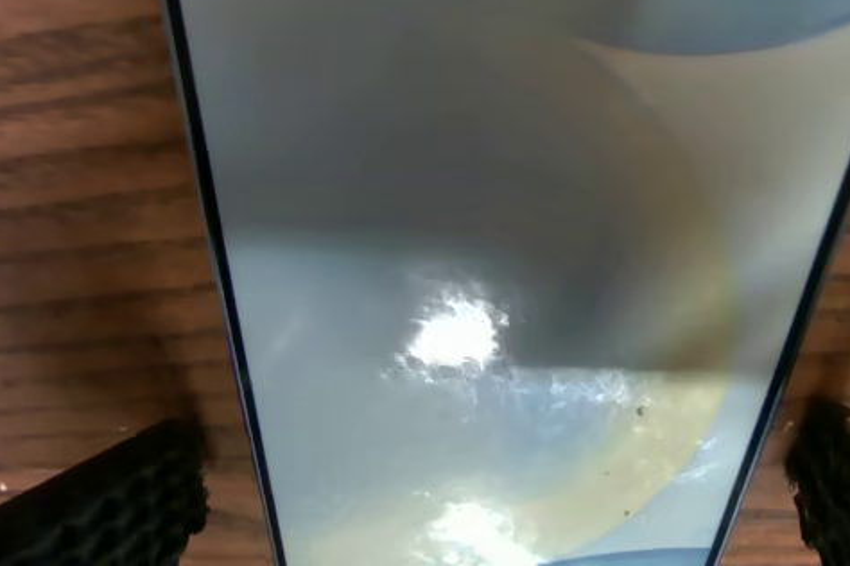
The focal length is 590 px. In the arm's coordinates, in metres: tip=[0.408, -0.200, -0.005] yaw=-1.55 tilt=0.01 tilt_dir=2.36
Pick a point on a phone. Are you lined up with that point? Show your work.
Phone: at (535, 117)
Where the gripper would land: (476, 450)
Offset right in the picture ≈ 0.007 m
Offset up in the picture ≈ 0.055 m
Picture right, in the arm's axes = (cos(yaw), sin(yaw)) = (cos(-1.55), sin(-1.55)) = (0.021, -1.000)
Picture up, in the arm's axes = (-sin(yaw), cos(yaw)) = (1.000, 0.021)
Move = offset right × picture right + offset up × picture up = 0.007 × (0.021, -1.000) + 0.055 × (1.000, 0.021) = (0.055, -0.006) m
Target = tip + move = (0.408, -0.200) + (0.055, -0.006) = (0.463, -0.206) m
Distance to move = √(0.055² + (-0.006)²) = 0.055 m
Lined up (within 0.02 m)? 0.055 ≥ 0.02, so no
